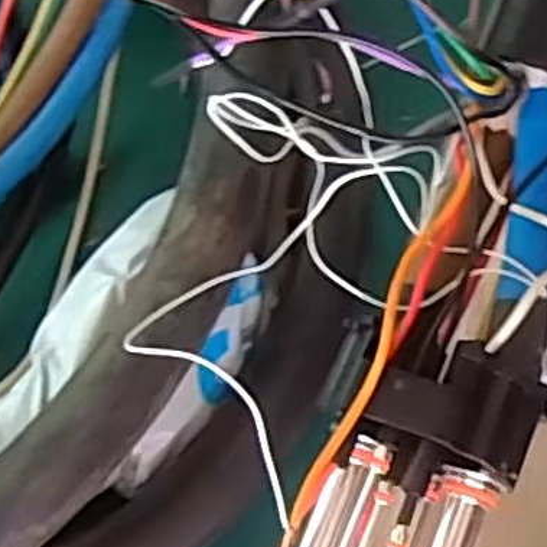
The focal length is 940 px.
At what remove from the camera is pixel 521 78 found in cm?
29.3

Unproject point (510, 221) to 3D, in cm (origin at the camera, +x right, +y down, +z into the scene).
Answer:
(7.2, -1.6, 27.9)

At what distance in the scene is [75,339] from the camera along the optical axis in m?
0.426

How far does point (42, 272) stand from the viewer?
1.762ft

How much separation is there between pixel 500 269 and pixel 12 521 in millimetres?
223

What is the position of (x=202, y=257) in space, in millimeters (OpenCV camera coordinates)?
(-29, -7, 401)

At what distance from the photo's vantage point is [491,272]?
27.8 centimetres

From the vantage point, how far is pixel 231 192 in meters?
0.413

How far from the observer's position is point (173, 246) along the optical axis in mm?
404

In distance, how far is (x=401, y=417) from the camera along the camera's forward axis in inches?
9.65

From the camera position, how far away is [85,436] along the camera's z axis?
38.5 cm

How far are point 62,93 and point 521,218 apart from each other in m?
0.288

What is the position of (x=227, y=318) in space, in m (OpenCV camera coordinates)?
(-0.021, 0.021, 0.452)

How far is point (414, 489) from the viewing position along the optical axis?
0.796 feet
